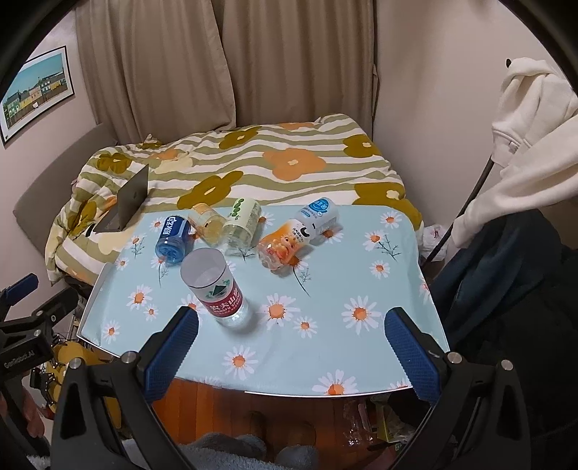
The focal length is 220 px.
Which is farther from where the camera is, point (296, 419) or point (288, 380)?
point (296, 419)

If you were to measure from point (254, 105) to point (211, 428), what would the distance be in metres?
1.982

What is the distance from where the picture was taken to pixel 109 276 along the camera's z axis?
0.390 meters

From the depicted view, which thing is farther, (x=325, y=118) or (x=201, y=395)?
(x=325, y=118)

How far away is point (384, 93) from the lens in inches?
41.43

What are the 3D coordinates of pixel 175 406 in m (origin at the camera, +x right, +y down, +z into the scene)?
(-0.570, 0.798, 0.780)

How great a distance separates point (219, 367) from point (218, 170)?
95.2cm

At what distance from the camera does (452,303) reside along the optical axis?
0.313 meters

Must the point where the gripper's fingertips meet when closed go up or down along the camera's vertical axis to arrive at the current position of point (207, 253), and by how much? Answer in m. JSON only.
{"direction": "up", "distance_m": 0.027}

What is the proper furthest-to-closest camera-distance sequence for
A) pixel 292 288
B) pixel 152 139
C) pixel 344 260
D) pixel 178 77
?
pixel 152 139
pixel 178 77
pixel 344 260
pixel 292 288

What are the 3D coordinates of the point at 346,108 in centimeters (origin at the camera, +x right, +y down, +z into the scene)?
(42.2, -103.4, 138.9)

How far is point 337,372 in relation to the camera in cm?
27.6

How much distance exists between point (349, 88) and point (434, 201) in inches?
41.80

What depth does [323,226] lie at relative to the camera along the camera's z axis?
16.51 inches

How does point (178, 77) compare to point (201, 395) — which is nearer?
point (201, 395)

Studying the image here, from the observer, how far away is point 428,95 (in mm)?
659

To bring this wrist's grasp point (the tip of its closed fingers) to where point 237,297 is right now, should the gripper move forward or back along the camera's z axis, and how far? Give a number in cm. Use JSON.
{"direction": "forward", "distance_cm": 17.8}

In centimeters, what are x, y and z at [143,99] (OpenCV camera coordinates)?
(-114.4, -115.4, 116.1)

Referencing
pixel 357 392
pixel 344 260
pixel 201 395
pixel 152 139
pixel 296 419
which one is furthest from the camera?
pixel 152 139

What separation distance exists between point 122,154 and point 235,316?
1498 mm

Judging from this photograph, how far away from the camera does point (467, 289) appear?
0.269 m

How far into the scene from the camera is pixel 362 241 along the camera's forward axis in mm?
435

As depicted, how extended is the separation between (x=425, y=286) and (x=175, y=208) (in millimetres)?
919

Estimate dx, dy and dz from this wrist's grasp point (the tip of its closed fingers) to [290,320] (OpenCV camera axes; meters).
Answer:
(0.000, 0.080, 0.210)

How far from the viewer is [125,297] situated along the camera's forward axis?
0.370m

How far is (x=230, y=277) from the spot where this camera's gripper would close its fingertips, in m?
0.167

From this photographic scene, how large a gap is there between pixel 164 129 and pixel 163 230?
1.564 meters
